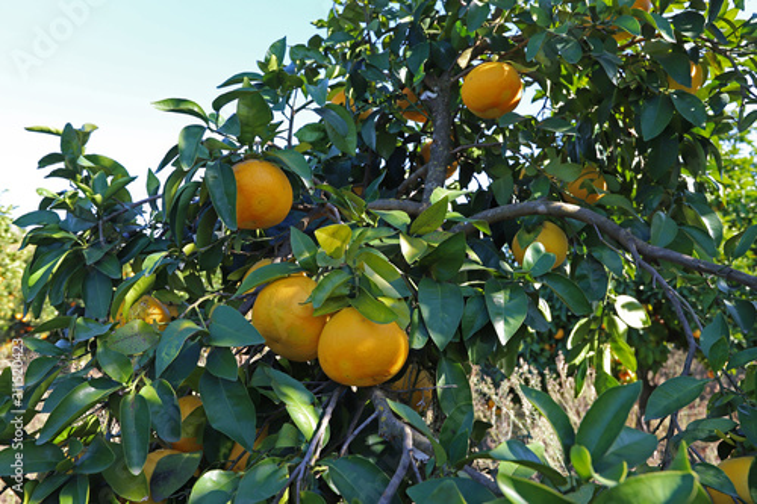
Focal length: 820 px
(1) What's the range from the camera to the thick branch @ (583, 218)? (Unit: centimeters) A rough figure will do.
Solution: 110
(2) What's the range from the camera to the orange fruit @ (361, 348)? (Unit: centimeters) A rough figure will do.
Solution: 90
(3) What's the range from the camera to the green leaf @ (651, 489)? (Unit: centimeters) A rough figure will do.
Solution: 60
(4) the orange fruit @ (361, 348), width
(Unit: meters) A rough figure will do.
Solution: 0.10
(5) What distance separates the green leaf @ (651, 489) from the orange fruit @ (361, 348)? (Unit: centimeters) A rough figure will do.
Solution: 38
